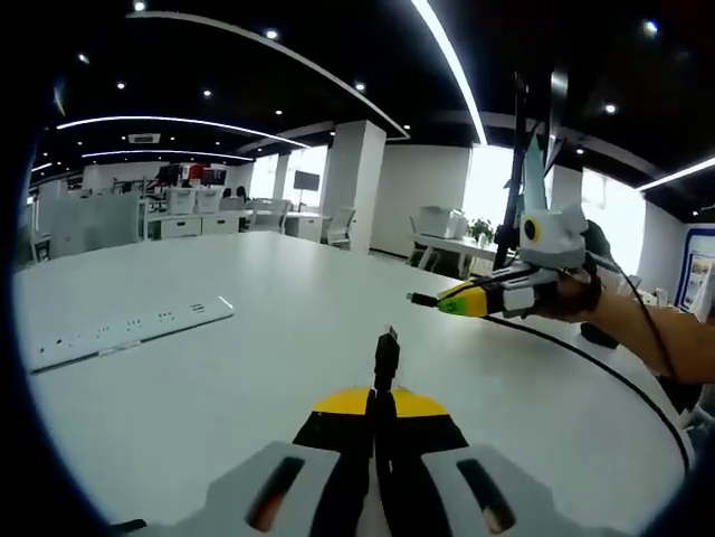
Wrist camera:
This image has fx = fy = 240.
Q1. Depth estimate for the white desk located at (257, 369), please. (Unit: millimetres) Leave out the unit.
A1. 157

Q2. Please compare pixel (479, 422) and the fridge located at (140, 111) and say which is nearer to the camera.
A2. No fridge in this image.

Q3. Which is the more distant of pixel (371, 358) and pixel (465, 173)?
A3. pixel (465, 173)

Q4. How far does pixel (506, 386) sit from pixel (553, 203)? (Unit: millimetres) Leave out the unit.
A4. 4756

